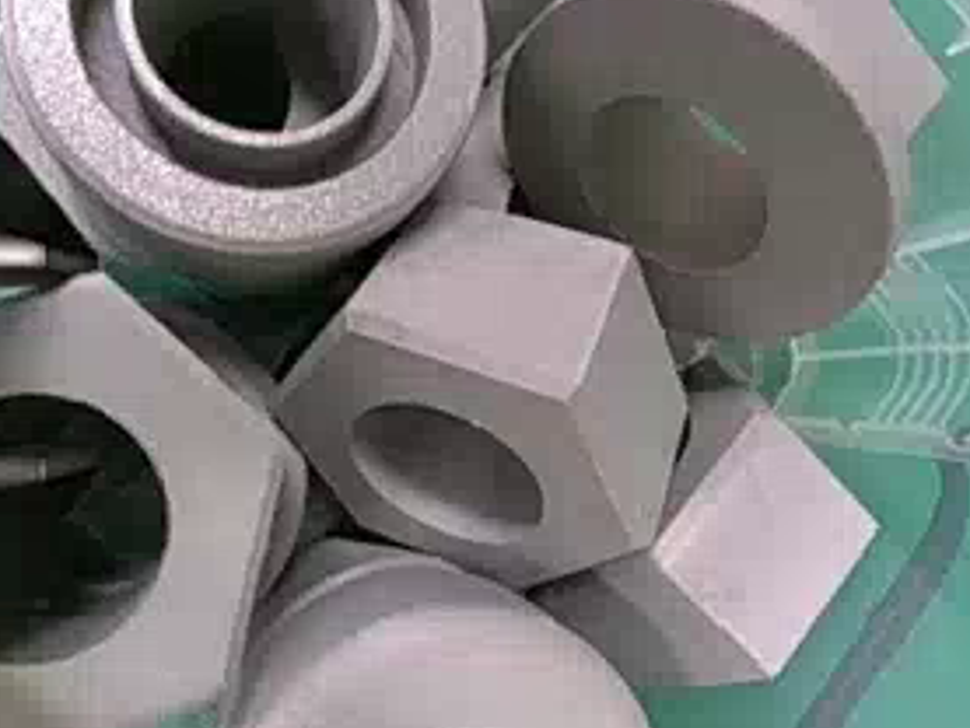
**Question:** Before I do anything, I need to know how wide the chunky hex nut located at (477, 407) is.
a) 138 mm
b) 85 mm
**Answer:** b

